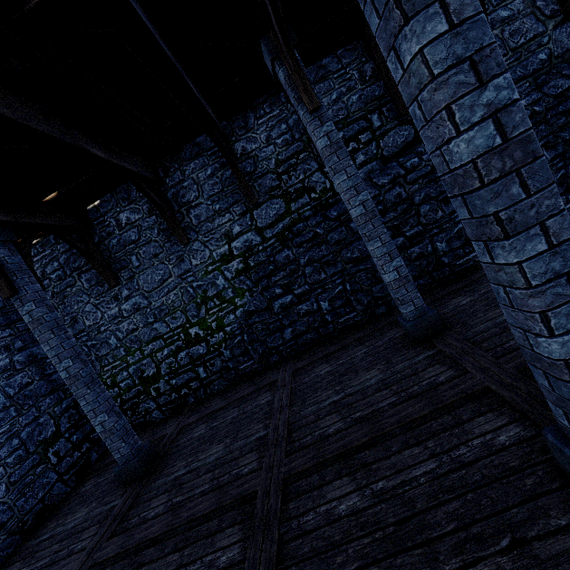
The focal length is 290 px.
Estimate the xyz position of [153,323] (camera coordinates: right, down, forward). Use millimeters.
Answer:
(-3598, 1042, 7956)

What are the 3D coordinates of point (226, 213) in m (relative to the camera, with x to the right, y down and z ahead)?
(-1.51, -1.83, 7.42)

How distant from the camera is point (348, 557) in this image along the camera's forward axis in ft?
7.85

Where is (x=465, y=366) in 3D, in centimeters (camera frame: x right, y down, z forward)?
(233, 105, 373)

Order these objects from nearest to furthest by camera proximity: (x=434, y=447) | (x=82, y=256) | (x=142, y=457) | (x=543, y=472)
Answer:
1. (x=543, y=472)
2. (x=434, y=447)
3. (x=142, y=457)
4. (x=82, y=256)

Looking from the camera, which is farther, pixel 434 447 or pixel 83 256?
pixel 83 256

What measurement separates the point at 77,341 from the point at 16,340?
1.27 metres

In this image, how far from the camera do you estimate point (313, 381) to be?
5622mm

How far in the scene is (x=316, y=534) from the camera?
2723 millimetres

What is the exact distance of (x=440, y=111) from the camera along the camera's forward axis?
1.51 meters

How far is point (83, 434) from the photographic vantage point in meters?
7.86

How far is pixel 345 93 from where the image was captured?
685cm

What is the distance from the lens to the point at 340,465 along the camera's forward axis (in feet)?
11.0

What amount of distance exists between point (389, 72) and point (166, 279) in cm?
720

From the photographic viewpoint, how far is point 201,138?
719cm

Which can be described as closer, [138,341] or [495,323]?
[495,323]

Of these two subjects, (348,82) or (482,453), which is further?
(348,82)

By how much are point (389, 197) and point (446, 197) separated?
125 centimetres

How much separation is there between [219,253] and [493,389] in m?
6.26

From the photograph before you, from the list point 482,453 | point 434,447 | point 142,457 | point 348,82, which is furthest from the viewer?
point 348,82

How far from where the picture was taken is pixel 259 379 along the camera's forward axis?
7.27 meters

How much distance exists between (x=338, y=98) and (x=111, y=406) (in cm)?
836

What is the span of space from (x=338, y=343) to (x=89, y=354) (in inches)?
273
